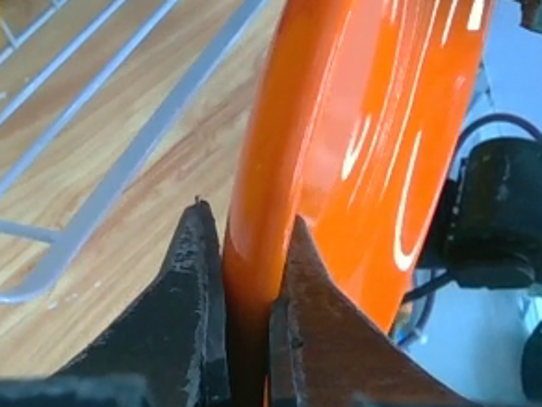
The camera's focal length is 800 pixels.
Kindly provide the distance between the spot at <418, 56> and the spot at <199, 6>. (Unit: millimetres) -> 266 mm.
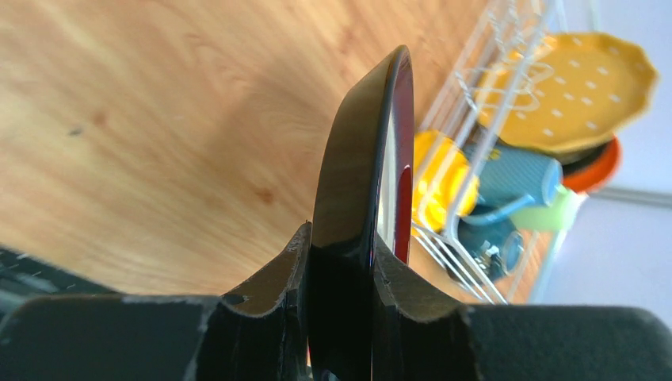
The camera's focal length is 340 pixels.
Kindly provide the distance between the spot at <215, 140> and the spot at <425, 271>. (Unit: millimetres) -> 342 mm.
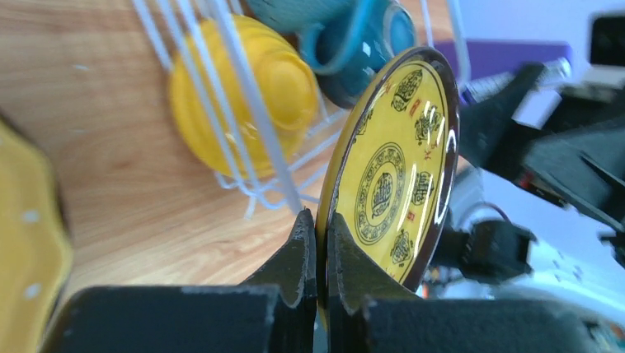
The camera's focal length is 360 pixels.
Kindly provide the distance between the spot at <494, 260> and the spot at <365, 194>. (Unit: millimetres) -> 365 mm.
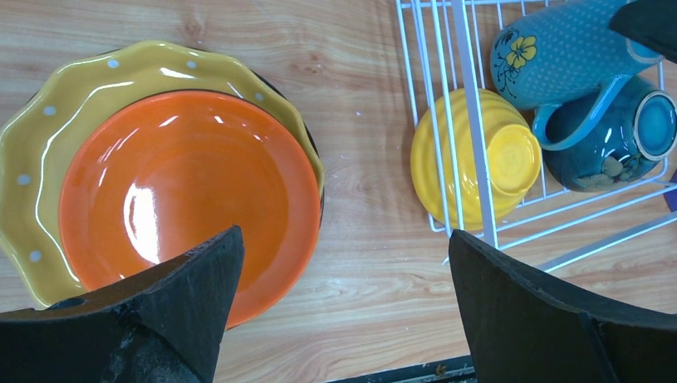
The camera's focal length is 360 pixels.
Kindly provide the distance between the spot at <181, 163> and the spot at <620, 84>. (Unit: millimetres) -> 310 mm.
